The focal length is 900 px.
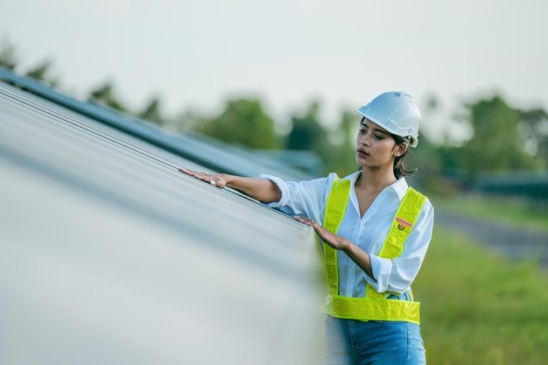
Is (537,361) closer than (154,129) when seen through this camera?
No

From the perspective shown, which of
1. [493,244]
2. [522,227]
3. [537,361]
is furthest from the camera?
[522,227]

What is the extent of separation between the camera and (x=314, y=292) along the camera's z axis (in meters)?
2.09

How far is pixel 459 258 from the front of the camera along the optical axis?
29438 mm

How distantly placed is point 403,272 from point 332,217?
1.24ft

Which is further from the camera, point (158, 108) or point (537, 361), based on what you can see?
point (158, 108)

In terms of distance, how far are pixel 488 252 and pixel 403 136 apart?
104ft

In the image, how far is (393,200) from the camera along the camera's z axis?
3.39m

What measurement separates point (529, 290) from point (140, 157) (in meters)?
20.2

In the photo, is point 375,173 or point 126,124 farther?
point 126,124

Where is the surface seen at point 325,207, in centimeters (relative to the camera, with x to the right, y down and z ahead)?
(20, 10, 349)

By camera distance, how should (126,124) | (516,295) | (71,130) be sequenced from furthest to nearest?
(516,295) > (126,124) > (71,130)

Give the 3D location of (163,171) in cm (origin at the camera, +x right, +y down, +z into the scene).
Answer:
(-34, -3, 281)

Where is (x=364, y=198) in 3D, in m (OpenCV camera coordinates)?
(0.35, 0.06, 3.45)

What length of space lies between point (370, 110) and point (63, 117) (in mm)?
1250

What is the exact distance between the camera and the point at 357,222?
338cm

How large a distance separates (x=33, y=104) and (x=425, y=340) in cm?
926

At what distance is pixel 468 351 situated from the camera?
11.6 metres

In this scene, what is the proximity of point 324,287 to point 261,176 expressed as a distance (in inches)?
33.6

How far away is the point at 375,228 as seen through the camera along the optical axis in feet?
11.0

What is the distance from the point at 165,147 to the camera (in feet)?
20.6

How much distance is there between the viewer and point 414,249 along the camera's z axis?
326 cm

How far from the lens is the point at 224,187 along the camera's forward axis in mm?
3531
